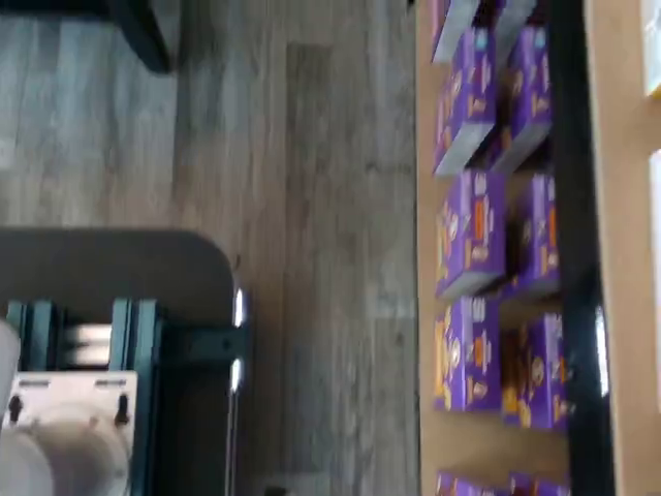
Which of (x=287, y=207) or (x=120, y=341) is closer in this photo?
(x=120, y=341)

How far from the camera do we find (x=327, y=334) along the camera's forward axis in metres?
1.039

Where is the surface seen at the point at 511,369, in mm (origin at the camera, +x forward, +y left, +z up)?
(892, -246, -157)

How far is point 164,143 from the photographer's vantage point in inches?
43.43

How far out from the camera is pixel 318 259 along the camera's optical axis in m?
1.067

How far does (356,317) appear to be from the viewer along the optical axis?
1047mm

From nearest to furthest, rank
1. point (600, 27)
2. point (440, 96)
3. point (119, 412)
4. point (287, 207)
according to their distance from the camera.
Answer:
1. point (600, 27)
2. point (119, 412)
3. point (440, 96)
4. point (287, 207)

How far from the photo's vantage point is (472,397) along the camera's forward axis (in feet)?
2.503

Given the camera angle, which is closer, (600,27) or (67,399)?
(600,27)

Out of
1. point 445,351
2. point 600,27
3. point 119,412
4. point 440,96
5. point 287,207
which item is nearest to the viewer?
point 600,27

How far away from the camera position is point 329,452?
997 millimetres

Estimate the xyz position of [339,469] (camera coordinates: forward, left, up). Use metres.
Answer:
(0.991, 0.000, -0.333)

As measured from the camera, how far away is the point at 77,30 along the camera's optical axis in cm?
114.6

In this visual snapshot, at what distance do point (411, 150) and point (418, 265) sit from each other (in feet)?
0.756

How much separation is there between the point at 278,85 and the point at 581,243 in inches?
33.88

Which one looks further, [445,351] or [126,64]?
[126,64]

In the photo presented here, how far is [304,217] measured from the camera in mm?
1082

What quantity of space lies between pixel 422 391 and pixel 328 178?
401mm

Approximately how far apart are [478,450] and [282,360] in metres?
0.337

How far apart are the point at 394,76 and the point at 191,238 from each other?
0.588m

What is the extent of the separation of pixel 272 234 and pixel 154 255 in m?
0.371

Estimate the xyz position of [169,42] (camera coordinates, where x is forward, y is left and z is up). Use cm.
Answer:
(114.7, 31.0, 39.5)

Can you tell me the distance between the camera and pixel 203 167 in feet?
3.593
